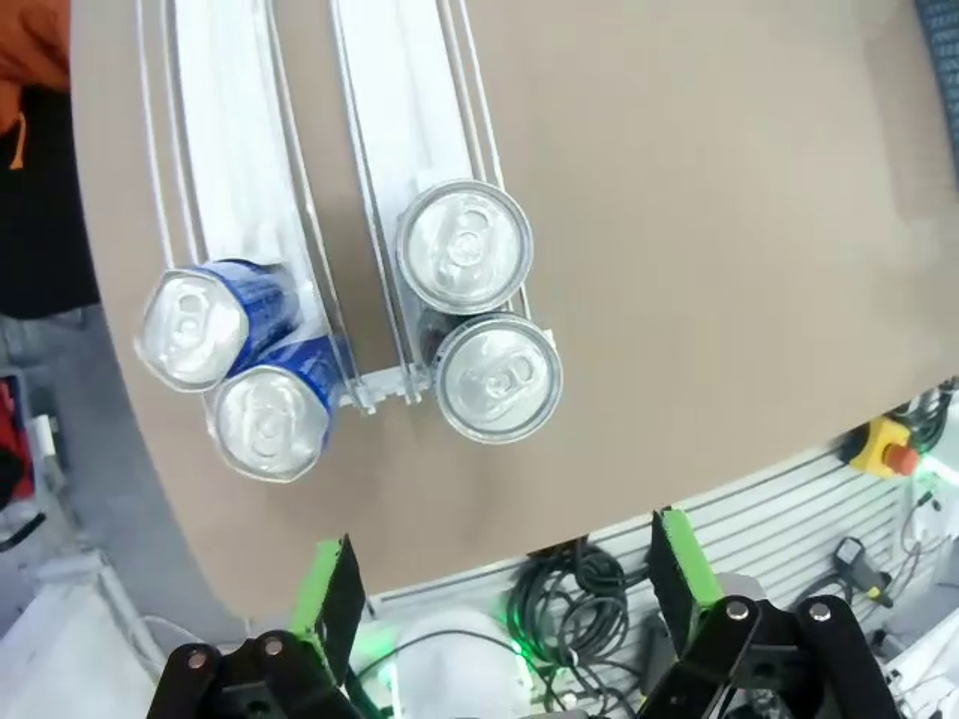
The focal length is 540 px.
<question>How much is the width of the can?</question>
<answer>2.1 in</answer>
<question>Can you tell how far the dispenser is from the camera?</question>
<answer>12.3 in</answer>
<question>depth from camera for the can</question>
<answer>8.1 in</answer>
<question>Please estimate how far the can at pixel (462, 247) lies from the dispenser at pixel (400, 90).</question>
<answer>7.1 in</answer>
